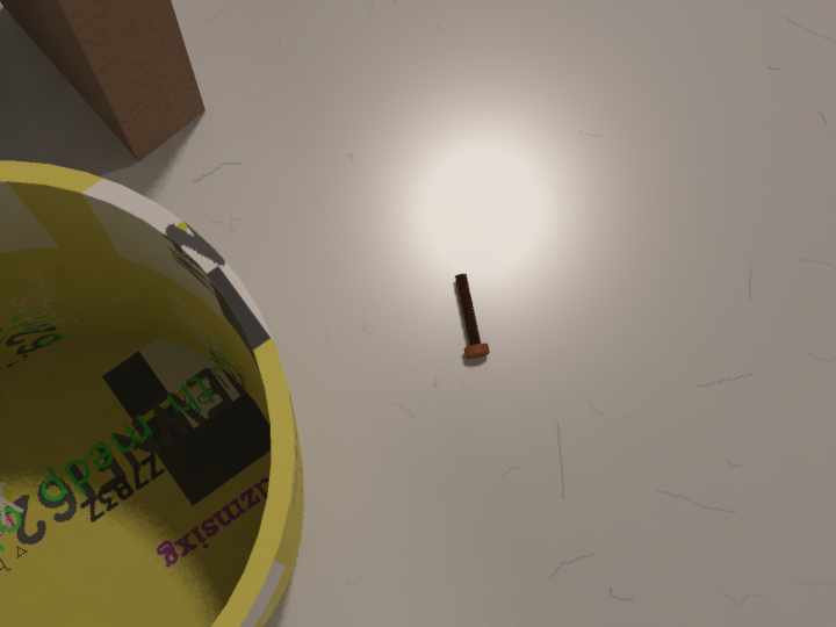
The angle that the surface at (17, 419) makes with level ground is 0°.
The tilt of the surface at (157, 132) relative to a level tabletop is 90°.
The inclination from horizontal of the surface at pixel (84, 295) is 88°.
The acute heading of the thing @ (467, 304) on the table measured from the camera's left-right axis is 79°.
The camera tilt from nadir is 13°.
